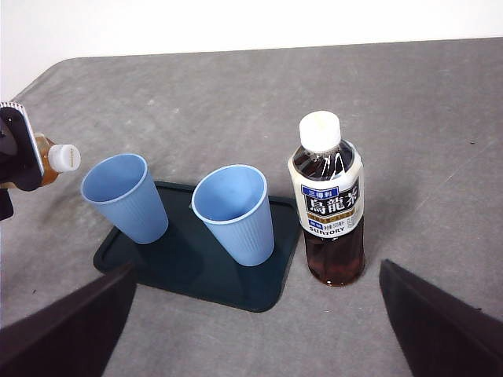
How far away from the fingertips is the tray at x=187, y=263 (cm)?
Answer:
About 34.7 cm straight-line.
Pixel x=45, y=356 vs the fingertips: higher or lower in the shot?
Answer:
In the shot, pixel x=45, y=356 appears lower than the fingertips.
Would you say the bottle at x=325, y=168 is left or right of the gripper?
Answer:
Going by the photo, right.
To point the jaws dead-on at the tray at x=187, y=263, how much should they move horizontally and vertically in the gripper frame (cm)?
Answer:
Move the gripper 9.0 cm left and 18.2 cm down.
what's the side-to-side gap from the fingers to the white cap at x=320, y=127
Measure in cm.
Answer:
4.7 cm right or so.
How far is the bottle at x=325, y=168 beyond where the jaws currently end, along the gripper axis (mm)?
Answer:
Close to 160 mm.
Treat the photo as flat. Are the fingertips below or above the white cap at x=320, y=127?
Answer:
In the photo, the fingertips are below the white cap at x=320, y=127.
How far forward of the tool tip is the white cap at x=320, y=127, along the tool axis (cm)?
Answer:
Close to 16.2 cm.
